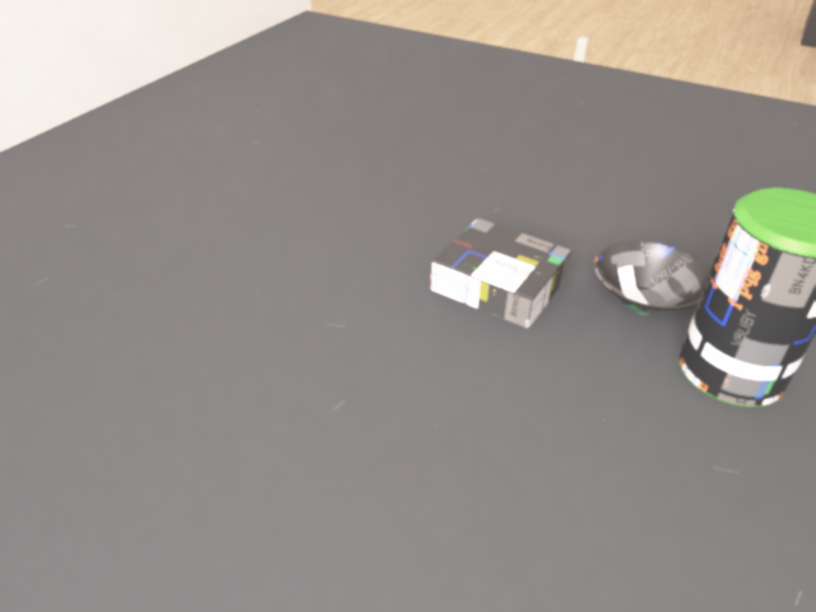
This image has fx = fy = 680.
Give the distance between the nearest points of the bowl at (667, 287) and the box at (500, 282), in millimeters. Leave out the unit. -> 18
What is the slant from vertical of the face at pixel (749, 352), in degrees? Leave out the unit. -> 0
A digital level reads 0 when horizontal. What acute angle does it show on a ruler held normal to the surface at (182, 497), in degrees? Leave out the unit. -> 90
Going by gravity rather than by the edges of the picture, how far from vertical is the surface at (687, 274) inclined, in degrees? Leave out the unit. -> 40
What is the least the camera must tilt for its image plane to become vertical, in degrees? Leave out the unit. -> 40
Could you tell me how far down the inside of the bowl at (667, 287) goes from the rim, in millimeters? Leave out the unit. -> 25
